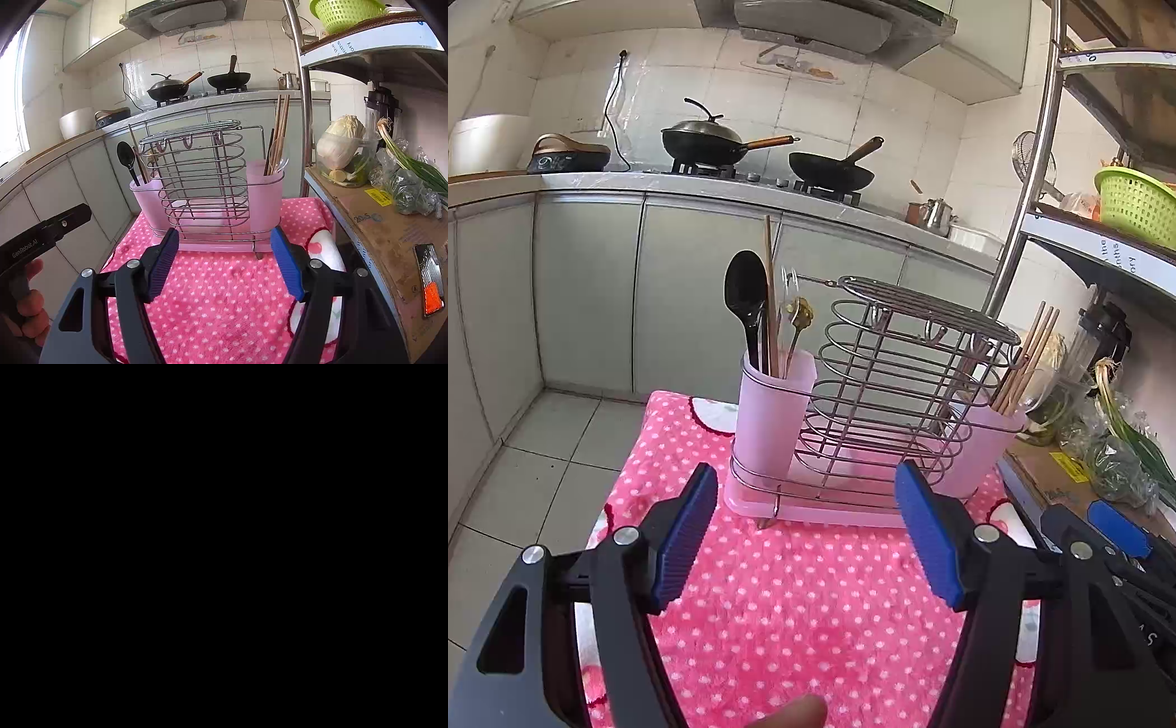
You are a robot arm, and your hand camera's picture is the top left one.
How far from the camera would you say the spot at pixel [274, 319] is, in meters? It's about 0.190 m away.
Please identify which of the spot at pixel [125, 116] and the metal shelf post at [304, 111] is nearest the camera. It's the metal shelf post at [304, 111].
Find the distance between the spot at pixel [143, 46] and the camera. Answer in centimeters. 111.3 cm or so.
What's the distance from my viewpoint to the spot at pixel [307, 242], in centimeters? The camera is 31.0 cm from the spot at pixel [307, 242].
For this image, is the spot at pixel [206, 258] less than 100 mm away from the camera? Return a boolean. false
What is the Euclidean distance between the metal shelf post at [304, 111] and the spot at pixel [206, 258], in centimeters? Straight line: 51.5 cm.
